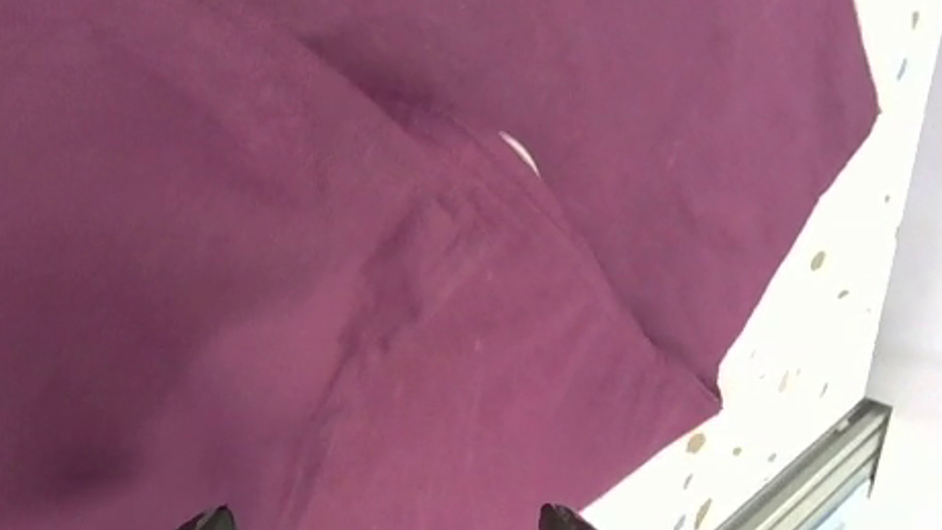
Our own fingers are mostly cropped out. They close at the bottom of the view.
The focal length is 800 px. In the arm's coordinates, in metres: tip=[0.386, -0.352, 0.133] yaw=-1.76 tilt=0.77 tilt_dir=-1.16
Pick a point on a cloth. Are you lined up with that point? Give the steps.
Cloth: pixel (263, 273)
Spot straight below the gripper: (162, 341)
Offset right in the picture ≈ 0.014 m
Offset up in the picture ≈ 0.026 m
Picture right, in the arm's axes = (cos(yaw), sin(yaw)) = (cos(-1.76), sin(-1.76)) = (-0.188, -0.982)
Picture up, in the arm's axes = (-sin(yaw), cos(yaw)) = (0.982, -0.188)
Move = offset right · picture right + offset up · picture up = 0.014 · (-0.188, -0.982) + 0.026 · (0.982, -0.188) = (0.023, -0.019) m
Goal = tip + move = (0.386, -0.352) + (0.023, -0.019) = (0.409, -0.371) m
Distance to move = √(0.023² + (-0.019)²) = 0.030 m
Lined up (within 0.02 m)? 0.030 ≥ 0.02, so no
